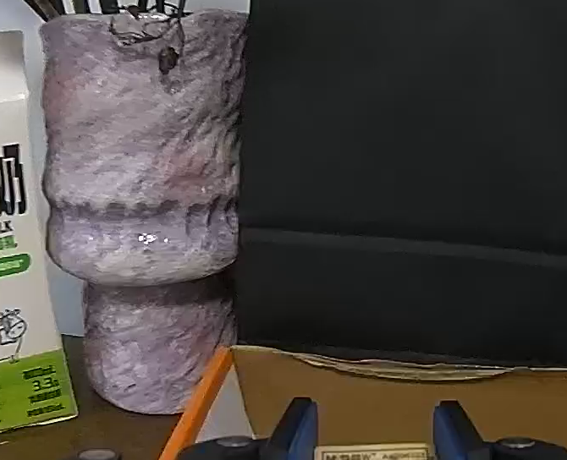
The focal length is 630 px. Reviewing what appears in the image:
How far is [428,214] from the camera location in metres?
0.310

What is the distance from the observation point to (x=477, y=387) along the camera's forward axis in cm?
30.5

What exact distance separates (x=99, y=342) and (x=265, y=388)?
12.2 centimetres

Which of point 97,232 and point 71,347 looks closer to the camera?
point 97,232

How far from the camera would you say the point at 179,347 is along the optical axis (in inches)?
14.60

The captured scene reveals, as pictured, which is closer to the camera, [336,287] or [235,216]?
[336,287]

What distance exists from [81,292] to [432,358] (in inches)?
8.88

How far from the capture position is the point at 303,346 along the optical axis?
339 mm

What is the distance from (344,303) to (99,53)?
0.598 feet

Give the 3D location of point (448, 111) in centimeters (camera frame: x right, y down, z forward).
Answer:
(7.9, -5.8, 29.5)

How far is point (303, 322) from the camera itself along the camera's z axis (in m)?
0.336

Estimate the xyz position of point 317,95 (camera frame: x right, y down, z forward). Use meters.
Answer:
(0.016, -0.066, 0.307)

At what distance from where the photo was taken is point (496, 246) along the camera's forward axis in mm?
305

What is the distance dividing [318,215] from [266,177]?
0.033 m

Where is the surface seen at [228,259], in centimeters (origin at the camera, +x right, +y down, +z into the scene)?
(-3.1, 1.6, 35.2)

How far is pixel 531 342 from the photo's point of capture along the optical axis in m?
0.310

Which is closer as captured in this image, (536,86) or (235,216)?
(536,86)

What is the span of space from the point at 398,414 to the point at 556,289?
10.6 centimetres

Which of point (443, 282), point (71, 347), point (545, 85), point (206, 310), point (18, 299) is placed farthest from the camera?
point (71, 347)

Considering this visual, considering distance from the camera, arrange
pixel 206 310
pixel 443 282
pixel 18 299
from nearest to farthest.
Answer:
pixel 443 282, pixel 18 299, pixel 206 310

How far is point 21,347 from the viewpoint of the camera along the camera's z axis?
34.8 centimetres

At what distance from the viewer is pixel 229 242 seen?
0.353 meters

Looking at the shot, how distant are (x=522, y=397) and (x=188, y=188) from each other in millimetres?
207
